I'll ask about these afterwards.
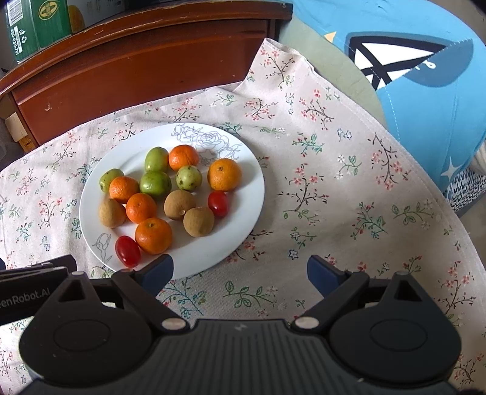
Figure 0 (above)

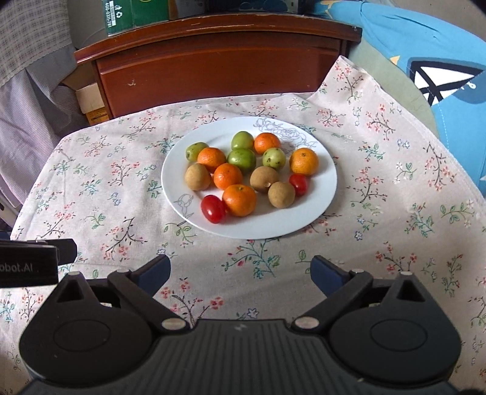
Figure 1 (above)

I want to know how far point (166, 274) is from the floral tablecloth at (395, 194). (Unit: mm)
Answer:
270 mm
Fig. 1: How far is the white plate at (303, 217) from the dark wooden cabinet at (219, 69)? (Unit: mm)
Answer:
283 mm
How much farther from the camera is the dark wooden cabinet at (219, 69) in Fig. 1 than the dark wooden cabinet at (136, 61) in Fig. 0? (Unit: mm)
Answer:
76 mm
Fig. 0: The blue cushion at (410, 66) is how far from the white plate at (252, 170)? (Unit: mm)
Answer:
191 mm
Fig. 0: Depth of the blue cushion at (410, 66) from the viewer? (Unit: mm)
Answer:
120 mm
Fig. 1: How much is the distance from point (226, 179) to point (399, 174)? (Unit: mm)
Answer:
225 mm
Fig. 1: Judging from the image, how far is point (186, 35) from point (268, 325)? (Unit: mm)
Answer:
363 mm
